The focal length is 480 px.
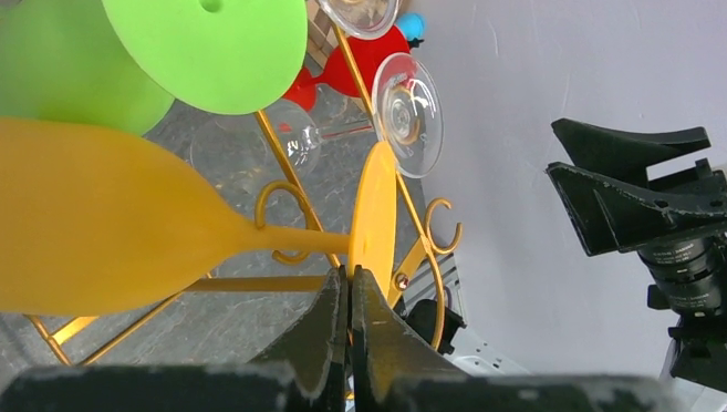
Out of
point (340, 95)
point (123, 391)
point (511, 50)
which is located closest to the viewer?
point (123, 391)

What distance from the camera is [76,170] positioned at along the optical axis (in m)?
0.166

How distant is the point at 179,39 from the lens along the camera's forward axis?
14.8 cm

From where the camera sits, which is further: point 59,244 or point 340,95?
point 340,95

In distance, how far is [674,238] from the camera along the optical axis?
1.167 ft

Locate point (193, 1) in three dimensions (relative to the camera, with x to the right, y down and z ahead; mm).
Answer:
(-55, -66, 155)

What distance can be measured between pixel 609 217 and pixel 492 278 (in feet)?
1.950

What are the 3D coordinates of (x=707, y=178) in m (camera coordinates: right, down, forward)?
(0.276, -0.022, 0.385)

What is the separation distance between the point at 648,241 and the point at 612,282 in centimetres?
50.3

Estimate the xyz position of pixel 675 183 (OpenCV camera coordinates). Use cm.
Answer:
(26.0, -1.9, 40.0)

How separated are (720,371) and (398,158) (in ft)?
1.247

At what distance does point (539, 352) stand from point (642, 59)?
54.6 centimetres

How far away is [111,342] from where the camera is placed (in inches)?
17.73

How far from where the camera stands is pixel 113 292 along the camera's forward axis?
16.4 cm

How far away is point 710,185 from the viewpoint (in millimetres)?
375

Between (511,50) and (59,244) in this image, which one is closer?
(59,244)

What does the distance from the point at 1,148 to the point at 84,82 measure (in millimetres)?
41

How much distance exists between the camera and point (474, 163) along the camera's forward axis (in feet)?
2.972

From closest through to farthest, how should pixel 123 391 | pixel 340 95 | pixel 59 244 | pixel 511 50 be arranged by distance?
pixel 123 391, pixel 59 244, pixel 340 95, pixel 511 50

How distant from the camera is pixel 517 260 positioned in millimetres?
901

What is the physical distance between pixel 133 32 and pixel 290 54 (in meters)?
0.066

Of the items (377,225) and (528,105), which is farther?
(528,105)

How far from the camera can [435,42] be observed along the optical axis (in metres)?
0.891
